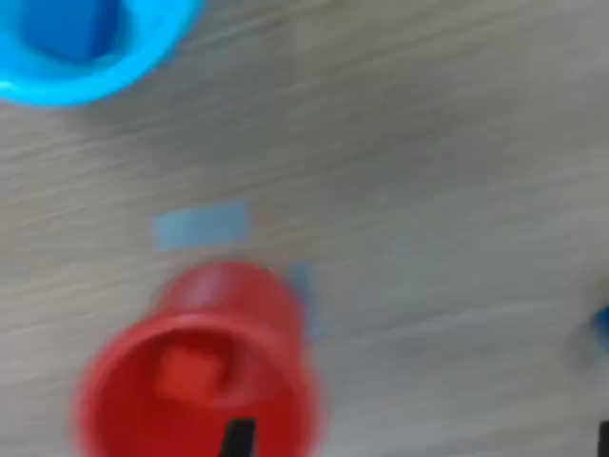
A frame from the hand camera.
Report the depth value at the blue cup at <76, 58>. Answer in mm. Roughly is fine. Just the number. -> 221
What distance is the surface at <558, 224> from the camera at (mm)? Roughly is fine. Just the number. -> 275
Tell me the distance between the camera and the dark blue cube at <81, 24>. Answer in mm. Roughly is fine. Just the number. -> 221
